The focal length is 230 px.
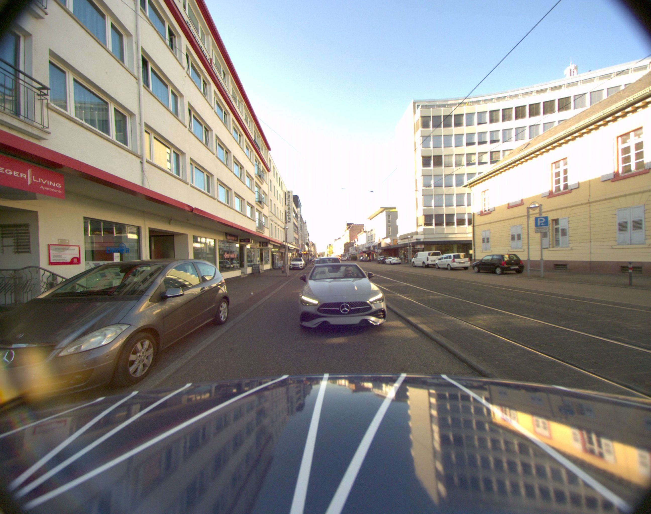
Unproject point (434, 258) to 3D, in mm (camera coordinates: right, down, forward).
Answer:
(12555, -66, 26660)

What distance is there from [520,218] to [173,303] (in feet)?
79.9

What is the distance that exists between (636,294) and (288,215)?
135 ft

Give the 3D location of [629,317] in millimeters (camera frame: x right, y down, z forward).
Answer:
(7122, 1361, 5384)

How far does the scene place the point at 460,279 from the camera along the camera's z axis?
14804mm

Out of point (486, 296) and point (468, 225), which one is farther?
point (468, 225)

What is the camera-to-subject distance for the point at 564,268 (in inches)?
620

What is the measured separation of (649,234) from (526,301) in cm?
1105

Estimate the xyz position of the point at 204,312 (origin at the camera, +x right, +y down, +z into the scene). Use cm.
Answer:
(-246, 106, 458)

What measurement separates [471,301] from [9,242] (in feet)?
40.0

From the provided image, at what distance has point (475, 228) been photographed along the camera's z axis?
24.4 m

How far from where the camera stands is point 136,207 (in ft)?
23.5

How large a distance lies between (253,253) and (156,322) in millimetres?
19123

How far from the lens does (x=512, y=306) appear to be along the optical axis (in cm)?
672

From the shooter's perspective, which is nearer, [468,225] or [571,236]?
[571,236]

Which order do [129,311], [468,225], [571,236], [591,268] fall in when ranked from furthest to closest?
1. [468,225]
2. [571,236]
3. [591,268]
4. [129,311]

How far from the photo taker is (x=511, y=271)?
51.2 feet

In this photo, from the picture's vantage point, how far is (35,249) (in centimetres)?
521

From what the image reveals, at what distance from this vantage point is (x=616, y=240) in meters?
12.8

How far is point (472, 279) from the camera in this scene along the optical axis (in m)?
14.5

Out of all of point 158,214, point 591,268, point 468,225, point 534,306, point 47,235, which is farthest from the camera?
point 468,225

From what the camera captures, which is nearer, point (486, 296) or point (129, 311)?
point (129, 311)

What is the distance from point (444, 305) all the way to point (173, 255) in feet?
39.0
